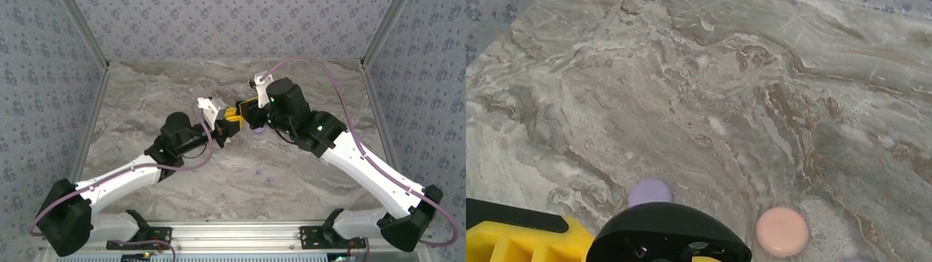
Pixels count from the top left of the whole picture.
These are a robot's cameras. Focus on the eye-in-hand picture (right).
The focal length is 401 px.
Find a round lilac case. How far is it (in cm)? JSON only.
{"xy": [650, 190], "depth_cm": 44.5}
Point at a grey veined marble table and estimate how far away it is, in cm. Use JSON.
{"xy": [667, 59], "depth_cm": 57.5}
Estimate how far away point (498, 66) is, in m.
0.651
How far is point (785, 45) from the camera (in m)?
0.541
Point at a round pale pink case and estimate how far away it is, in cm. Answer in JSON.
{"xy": [782, 231], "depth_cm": 38.9}
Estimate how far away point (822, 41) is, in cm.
53.2
